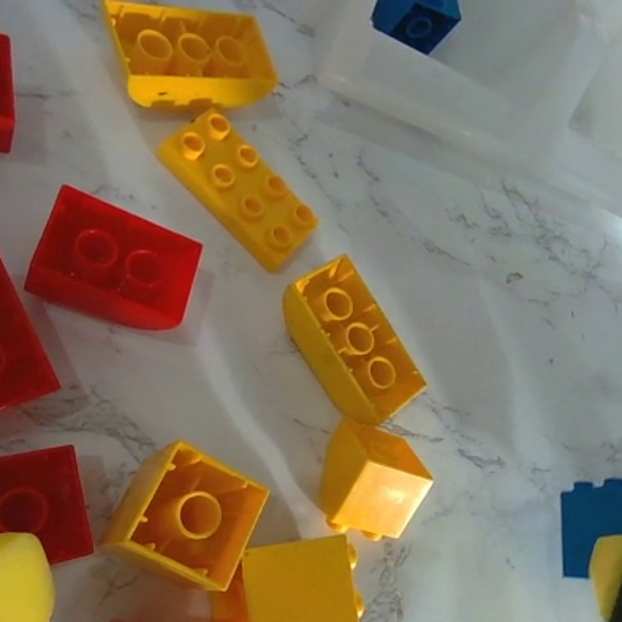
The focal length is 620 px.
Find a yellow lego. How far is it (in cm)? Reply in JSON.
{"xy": [206, 154], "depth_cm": 24.2}
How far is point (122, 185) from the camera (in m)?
0.230
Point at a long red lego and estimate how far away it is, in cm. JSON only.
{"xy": [105, 261], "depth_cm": 19.9}
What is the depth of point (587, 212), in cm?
40.0
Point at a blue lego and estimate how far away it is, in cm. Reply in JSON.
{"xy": [618, 507], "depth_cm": 28.0}
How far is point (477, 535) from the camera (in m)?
0.280
